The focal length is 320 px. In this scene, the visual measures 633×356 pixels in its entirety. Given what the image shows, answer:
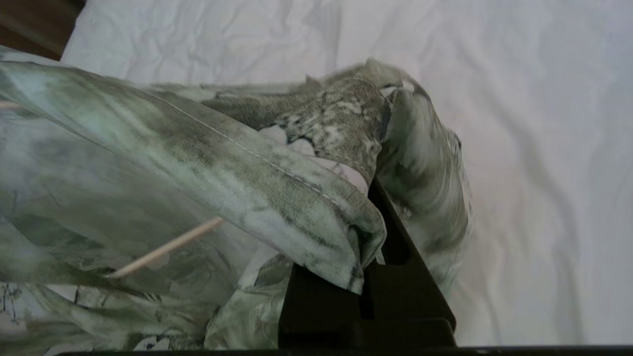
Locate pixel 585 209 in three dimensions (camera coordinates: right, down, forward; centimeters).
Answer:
(25.4, 2.8, 29.8)

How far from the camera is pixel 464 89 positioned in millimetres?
361

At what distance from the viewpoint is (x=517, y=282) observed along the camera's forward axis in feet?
1.01

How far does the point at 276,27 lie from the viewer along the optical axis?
18.98 inches

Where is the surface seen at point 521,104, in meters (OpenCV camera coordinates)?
(0.217, -0.079, 0.335)

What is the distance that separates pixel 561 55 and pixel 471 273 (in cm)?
24.6

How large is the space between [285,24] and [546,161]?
1.268 ft

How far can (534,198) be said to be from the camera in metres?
0.32

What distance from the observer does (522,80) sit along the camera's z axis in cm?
33.9

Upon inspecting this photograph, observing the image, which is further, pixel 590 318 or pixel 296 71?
pixel 296 71

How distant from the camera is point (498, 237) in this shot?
322mm

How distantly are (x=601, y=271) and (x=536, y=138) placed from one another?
135 millimetres

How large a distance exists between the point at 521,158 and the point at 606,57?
12.8 cm

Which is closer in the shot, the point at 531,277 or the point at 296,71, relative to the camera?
the point at 531,277

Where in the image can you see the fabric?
(346, 201)

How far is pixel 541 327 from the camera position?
29.4cm

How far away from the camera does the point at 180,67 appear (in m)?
0.53
